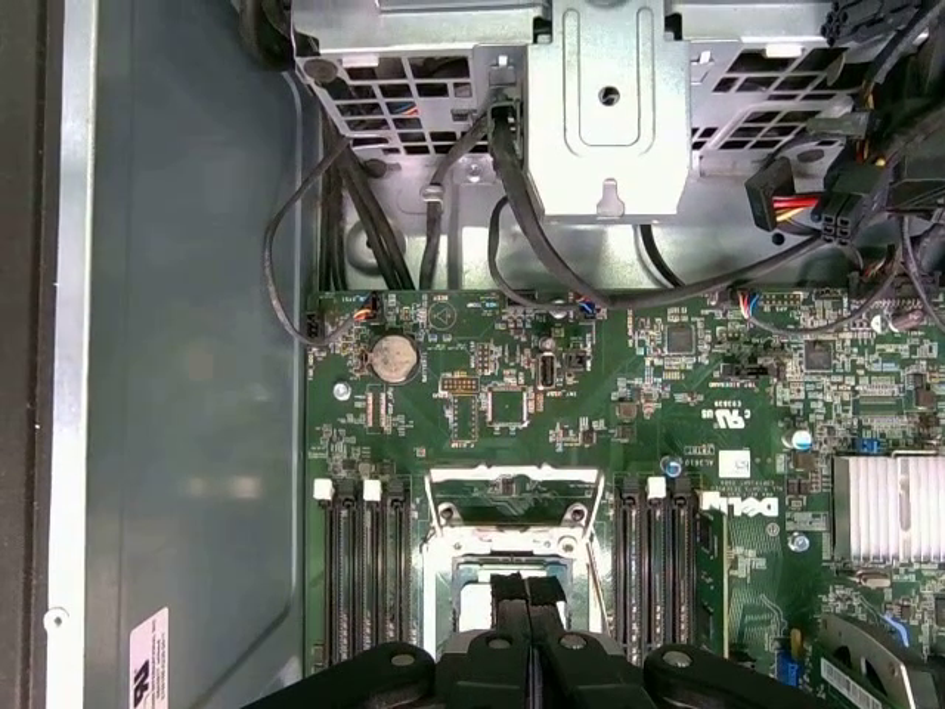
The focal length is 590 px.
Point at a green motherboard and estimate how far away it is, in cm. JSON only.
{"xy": [641, 457], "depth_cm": 24.9}
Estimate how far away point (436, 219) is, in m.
0.271
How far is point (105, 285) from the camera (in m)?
0.117
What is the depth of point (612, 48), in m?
0.173
